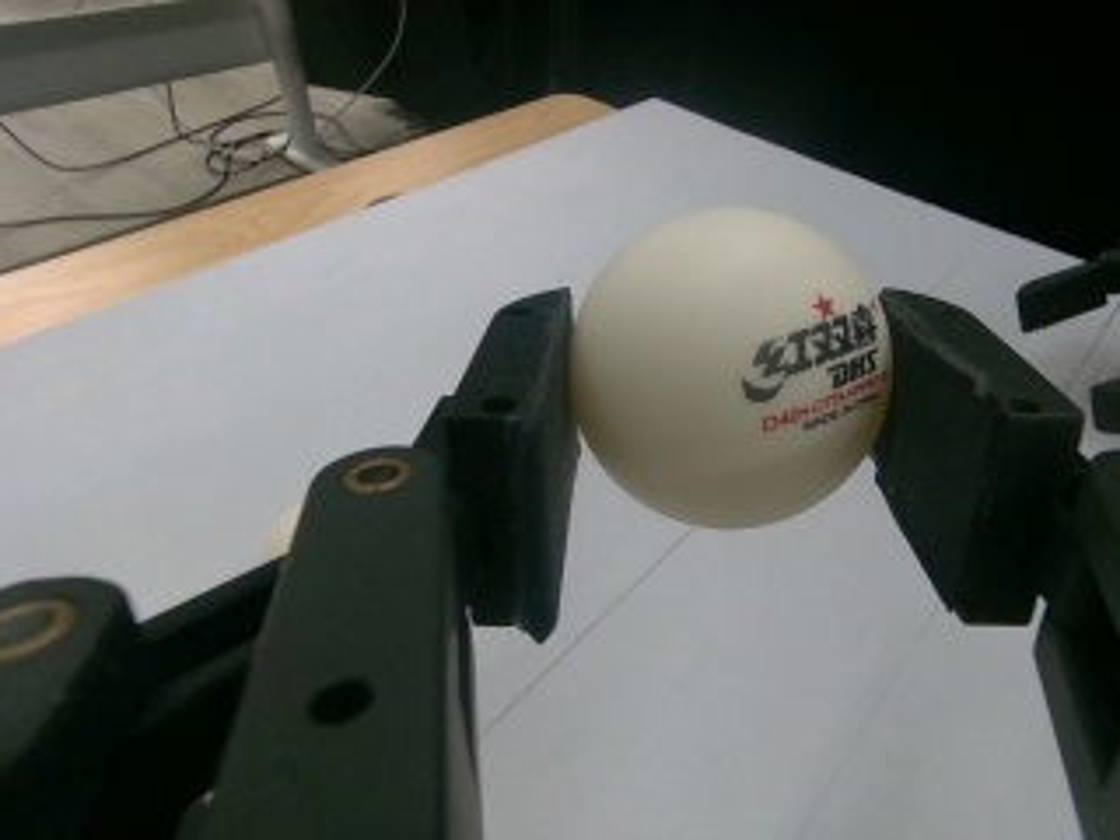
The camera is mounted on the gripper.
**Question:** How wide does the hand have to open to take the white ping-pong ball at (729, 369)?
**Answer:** About 43 mm across.

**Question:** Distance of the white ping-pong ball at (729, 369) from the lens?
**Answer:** 95 mm from the camera.

